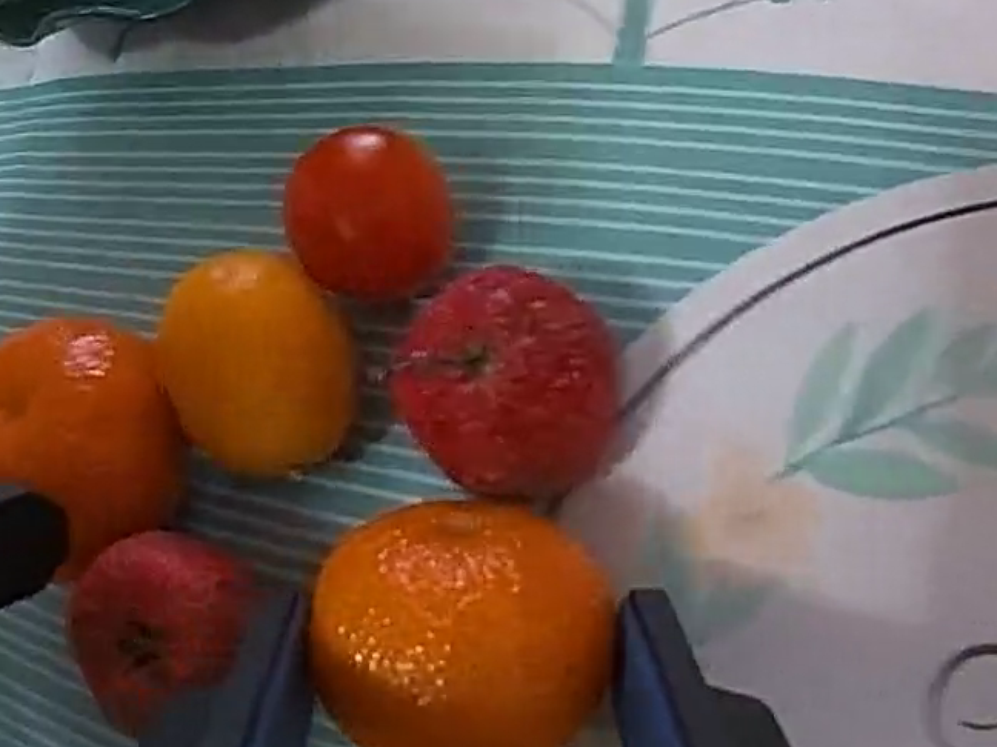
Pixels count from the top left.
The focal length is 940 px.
(1) Which way must the red fruit at <506, 375> move to reach the yellow citrus, left or right?
Solution: left
(2) Estimate the width of the tomato at <368, 209>: is it below 0.05 metres? (yes/no)
Solution: yes
(3) Does the red fruit at <506, 375> span less than 0.02 metres in width? (yes/no)
Solution: no
(4) Is the yellow citrus wider than 0.02 metres across? (yes/no)
Solution: yes
(5) To get the tomato at <368, 209> onto the red fruit at <506, 375>, is the required image direction down or up?
Solution: down
(6) If the yellow citrus were slid to the tomato at <368, 209>, which way would it move in the image, down or up?
Solution: up
